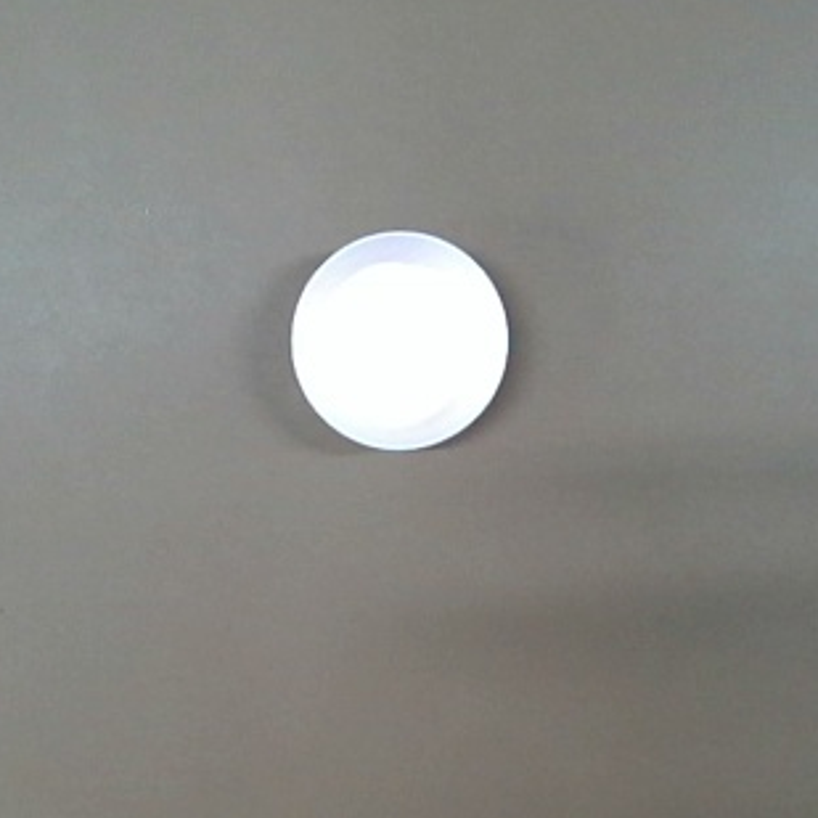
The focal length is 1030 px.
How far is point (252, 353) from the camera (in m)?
0.607
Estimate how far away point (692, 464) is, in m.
0.619
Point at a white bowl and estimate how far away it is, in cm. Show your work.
Pixel: (401, 334)
Edge pixels: (399, 231), (399, 448)
Span in pixels = 448 - 231 = 217 px
Real span ≈ 12.2 cm
Depth = focal length * real span / span in pixels = 1030 * 12.2 / 217 = 57.9 cm
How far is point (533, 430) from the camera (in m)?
0.616
